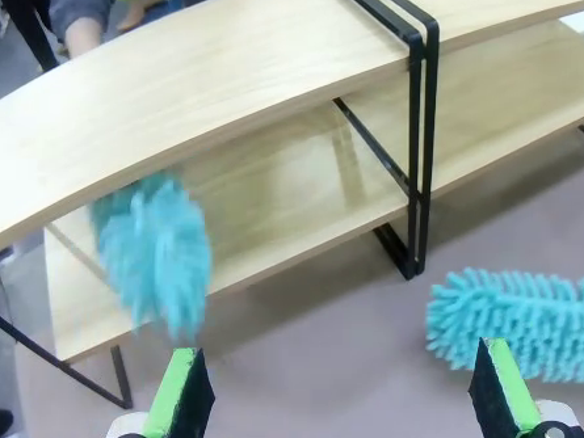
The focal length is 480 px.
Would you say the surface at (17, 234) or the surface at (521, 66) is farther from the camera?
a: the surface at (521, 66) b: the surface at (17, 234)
a: the surface at (521, 66)
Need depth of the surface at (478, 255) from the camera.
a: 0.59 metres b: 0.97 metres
a: 0.59 metres
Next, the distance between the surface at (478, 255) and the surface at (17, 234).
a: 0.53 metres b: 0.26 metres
a: 0.53 metres
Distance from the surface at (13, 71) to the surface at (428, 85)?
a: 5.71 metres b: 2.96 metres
b: 2.96 metres
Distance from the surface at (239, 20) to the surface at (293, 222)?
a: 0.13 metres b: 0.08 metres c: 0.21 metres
c: 0.21 metres
